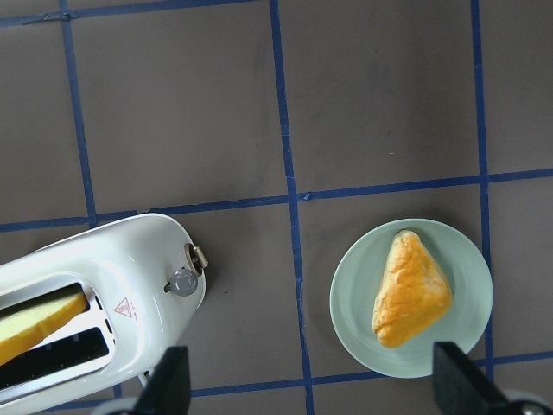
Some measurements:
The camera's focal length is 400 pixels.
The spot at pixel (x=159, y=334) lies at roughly 35 centimetres from the camera.
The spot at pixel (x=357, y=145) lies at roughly 49 centimetres from the camera.
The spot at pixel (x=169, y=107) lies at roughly 48 centimetres from the camera.
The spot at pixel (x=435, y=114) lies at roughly 49 centimetres from the camera.
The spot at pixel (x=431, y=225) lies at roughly 49 centimetres from the camera.
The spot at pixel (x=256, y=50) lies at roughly 47 centimetres from the camera.
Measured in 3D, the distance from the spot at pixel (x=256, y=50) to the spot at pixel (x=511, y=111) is 32 centimetres.
